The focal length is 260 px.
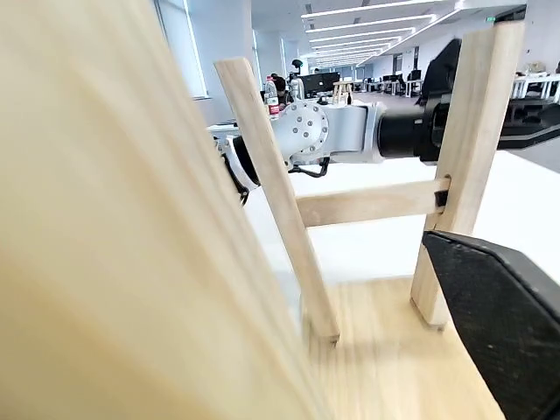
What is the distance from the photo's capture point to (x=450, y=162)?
201 mm

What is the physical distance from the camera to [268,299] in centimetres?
8.4

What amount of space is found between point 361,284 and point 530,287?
291 mm

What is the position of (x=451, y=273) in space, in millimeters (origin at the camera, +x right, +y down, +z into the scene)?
(48, 15, 80)

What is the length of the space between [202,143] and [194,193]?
0.02 m

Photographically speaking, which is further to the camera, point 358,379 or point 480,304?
point 358,379

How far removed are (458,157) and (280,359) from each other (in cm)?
19.0

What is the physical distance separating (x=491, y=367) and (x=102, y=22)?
0.351ft

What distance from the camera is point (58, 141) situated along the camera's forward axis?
0.113ft

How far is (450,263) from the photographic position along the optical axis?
0.08 metres

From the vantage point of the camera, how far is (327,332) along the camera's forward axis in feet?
0.85

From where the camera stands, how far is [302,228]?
0.708 feet

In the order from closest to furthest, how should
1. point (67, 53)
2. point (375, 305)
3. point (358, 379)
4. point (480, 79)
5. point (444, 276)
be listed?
point (67, 53) < point (444, 276) < point (480, 79) < point (358, 379) < point (375, 305)

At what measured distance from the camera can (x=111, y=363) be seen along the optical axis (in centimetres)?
3.8

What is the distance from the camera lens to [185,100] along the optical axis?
0.07 m

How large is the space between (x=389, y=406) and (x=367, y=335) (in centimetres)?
6.8

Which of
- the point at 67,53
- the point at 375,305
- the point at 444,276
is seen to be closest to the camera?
the point at 67,53

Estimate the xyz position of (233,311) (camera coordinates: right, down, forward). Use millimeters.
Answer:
(-14, 21, 63)

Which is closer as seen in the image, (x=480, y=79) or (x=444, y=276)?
(x=444, y=276)

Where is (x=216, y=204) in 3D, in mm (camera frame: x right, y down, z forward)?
(-19, -5, 66)

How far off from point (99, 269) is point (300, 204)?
0.18 meters

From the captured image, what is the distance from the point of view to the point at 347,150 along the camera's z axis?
276mm

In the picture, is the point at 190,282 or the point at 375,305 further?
the point at 375,305
